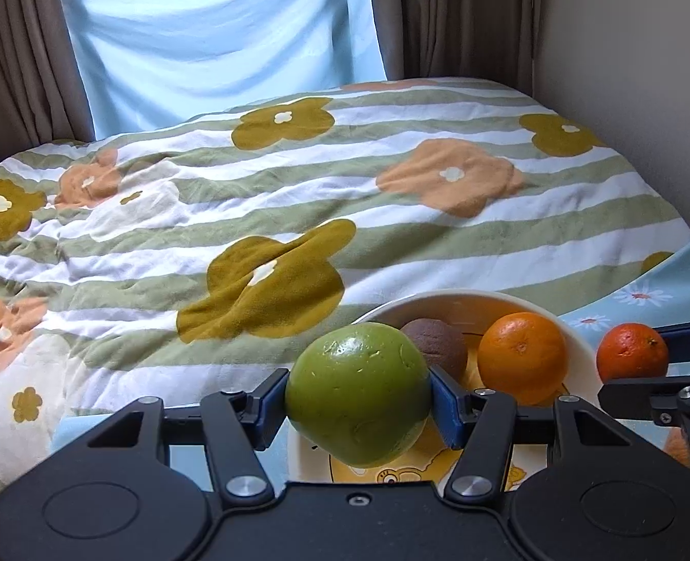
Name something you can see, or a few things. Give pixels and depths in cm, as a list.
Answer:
- cream bowl (583,374): 20.3 cm
- green apple (357,394): 11.3 cm

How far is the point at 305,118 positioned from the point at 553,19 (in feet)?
2.867

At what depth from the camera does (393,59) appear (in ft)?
3.815

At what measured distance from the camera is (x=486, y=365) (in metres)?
0.207

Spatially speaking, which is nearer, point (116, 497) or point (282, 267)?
point (116, 497)

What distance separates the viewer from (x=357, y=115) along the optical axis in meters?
0.877

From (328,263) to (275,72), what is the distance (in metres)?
1.003

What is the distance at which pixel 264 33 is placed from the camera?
3.618 feet

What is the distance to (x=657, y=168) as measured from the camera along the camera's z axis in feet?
2.296

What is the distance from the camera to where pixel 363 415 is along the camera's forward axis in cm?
11.1

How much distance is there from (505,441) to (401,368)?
48 millimetres

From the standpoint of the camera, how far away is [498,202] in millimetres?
630

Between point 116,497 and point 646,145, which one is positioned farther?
point 646,145

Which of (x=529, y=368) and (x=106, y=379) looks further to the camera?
(x=106, y=379)

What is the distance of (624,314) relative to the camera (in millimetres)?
260

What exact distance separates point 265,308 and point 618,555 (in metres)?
0.500

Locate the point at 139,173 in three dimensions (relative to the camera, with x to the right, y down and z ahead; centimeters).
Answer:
(-51.1, -26.7, 82.5)

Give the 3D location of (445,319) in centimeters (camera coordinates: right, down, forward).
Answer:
(6.6, 2.6, 24.4)
